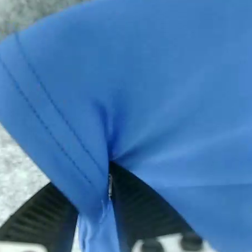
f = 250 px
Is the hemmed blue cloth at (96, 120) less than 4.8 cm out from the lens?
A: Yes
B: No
B: No
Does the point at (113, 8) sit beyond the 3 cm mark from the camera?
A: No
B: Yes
B: Yes
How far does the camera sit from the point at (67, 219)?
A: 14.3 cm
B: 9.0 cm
B: 9.0 cm
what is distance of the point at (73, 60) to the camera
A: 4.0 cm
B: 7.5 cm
B: 7.5 cm
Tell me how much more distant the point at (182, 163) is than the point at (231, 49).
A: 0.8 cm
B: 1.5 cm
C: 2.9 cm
C: 2.9 cm
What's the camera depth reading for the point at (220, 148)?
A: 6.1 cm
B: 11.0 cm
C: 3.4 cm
B: 11.0 cm
